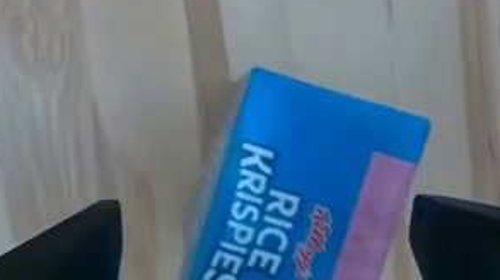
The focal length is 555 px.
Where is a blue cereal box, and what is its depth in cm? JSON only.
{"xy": [299, 240], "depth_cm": 13.0}
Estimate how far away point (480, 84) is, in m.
0.263
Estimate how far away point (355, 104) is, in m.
0.131
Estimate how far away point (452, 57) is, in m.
0.261
